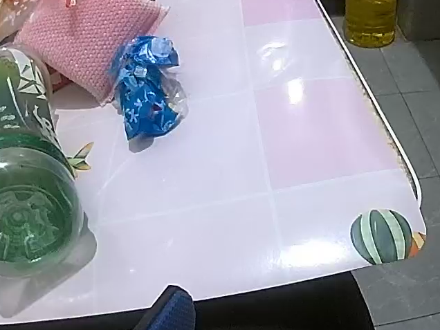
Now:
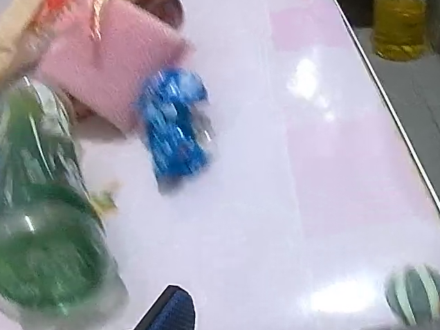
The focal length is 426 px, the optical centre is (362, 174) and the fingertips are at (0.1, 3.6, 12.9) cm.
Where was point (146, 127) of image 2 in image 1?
[118, 90]
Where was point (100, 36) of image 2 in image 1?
[76, 5]
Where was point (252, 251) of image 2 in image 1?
[220, 201]
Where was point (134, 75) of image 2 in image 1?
[108, 42]
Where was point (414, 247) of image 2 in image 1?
[381, 195]
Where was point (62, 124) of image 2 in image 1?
[38, 87]
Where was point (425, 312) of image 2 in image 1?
[392, 257]
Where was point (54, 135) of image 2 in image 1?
[30, 96]
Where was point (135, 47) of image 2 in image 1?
[109, 15]
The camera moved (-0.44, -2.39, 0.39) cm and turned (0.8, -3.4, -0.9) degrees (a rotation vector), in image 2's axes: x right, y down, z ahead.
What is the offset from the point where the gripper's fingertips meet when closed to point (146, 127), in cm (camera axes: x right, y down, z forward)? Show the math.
Match in image 1: (118, 90)
Lens distortion: too large to triangulate
Depth by eye ≈ 25.5 cm
Right of the camera ≈ -14.3 cm
Down from the camera ≈ -3.1 cm
Offset = (right, down, depth) − fingertips = (-14.3, -3.1, 25.5) − (0.1, 3.6, 12.9) = (-14.4, -6.7, 12.6) cm
Is that point where the fingertips would close? no
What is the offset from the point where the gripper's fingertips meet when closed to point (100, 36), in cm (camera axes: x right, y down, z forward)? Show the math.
Match in image 1: (76, 5)
Lens distortion: too large to triangulate
Depth by eye ≈ 25.4 cm
Right of the camera ≈ -19.0 cm
Down from the camera ≈ -10.0 cm
Offset = (right, down, depth) − fingertips = (-19.0, -10.0, 25.4) − (0.1, 3.6, 12.9) = (-19.1, -13.6, 12.5) cm
Is that point where the fingertips would close? no
